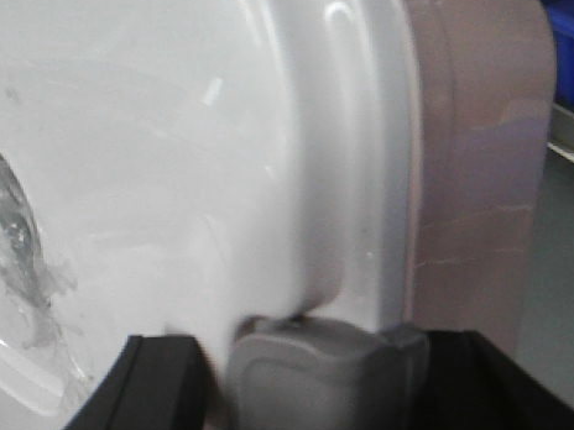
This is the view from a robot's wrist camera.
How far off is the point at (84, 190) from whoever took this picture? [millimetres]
125 millimetres
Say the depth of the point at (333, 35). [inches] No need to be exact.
3 inches
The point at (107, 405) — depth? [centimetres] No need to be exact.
9 centimetres
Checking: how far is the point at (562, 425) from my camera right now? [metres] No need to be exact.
0.08 metres
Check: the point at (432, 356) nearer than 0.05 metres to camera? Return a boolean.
false
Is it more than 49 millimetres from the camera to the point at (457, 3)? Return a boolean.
true
